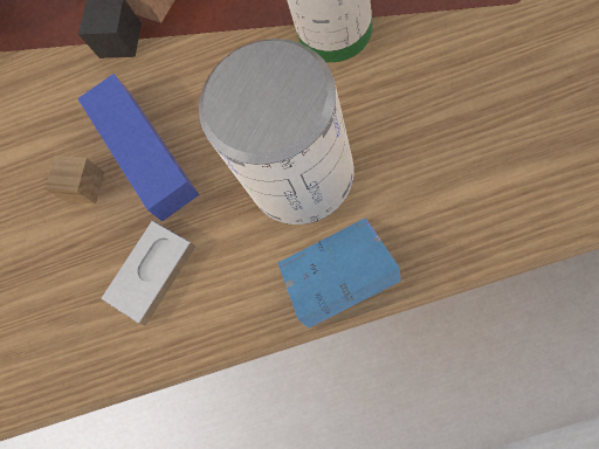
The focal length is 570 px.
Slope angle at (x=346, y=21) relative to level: 90°
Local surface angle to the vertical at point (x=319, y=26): 0°
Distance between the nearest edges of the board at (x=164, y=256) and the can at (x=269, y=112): 5 centimetres
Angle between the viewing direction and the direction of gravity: 21°
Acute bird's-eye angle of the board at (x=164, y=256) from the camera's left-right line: 59°
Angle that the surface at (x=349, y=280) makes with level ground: 37°
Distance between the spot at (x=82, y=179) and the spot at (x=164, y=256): 8 centimetres
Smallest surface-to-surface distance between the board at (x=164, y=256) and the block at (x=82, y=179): 5 centimetres
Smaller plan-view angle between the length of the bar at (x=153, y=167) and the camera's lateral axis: 55°
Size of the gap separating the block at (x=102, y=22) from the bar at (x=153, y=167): 3 centimetres
